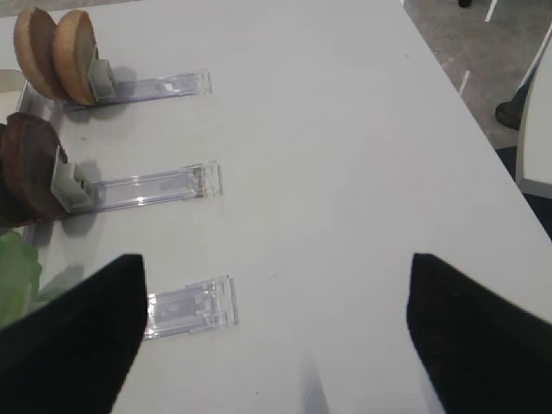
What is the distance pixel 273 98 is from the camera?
0.475 meters

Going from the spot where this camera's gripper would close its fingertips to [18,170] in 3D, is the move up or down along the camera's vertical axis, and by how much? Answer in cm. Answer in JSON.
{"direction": "up", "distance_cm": 4.3}

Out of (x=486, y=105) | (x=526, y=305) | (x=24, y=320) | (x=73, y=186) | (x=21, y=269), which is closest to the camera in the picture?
(x=24, y=320)

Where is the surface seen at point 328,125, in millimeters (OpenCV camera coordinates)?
(53, -73, 448)

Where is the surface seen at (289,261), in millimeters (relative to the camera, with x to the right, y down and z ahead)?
(9, 57, 354)

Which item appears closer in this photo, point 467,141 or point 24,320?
point 24,320

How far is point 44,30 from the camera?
41.2 cm

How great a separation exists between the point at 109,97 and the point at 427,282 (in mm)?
443

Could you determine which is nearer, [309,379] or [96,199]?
[309,379]

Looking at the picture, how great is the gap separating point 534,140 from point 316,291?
35.4cm

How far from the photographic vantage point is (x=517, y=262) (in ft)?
1.133

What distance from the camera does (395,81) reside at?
484 mm

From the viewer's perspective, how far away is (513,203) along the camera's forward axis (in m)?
0.380

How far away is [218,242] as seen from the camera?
0.367m

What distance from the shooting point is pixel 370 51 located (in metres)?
0.520

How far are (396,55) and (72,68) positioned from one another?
360mm

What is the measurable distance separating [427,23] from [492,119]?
2.055 ft

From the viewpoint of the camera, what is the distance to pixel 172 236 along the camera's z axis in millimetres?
372

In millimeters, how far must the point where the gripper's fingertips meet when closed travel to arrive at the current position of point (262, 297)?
221

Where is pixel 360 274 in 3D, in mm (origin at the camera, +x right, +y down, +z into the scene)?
(67, 66, 345)

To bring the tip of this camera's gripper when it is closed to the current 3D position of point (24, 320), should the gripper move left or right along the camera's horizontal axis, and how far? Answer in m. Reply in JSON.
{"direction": "left", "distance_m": 0.049}

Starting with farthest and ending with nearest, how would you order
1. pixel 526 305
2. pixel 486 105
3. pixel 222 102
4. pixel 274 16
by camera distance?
pixel 486 105
pixel 274 16
pixel 222 102
pixel 526 305

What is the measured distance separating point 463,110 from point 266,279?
28.1 centimetres

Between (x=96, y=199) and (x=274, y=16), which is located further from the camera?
(x=274, y=16)

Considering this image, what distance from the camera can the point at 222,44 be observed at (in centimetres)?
54.0

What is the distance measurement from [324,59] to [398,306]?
1.029ft

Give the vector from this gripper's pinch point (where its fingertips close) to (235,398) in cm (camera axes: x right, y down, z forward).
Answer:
(-2.9, 11.6, 17.0)
